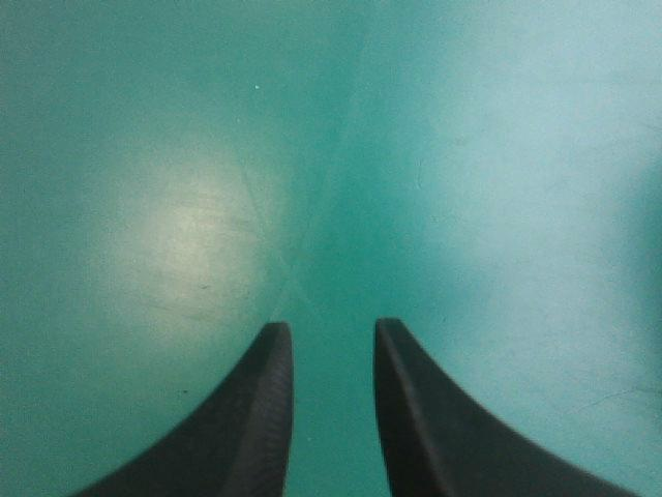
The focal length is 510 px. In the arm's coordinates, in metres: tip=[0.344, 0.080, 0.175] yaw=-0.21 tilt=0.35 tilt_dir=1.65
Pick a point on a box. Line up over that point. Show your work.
Box: at (331, 328)
Where the gripper would land: (355, 290)
Error right in the picture ≈ -0.011 m
Error up in the picture ≈ -0.017 m
Picture right, in the arm's axes = (cos(yaw), sin(yaw)) = (cos(-0.21), sin(-0.21)) = (0.978, -0.208)
Picture up, in the arm's axes = (-sin(yaw), cos(yaw)) = (0.208, 0.978)
Move = error right * picture right + error up * picture up = -0.011 * (0.978, -0.208) + (-0.017) * (0.208, 0.978) = (-0.014, -0.014) m
Goal = tip + move = (0.344, 0.080) + (-0.014, -0.014) = (0.330, 0.066) m
Distance to move = sqrt((-0.014)^2 + (-0.014)^2) = 0.01980 m
Lined up before the move (within 0.02 m)? 0.01980 < 0.02, so yes
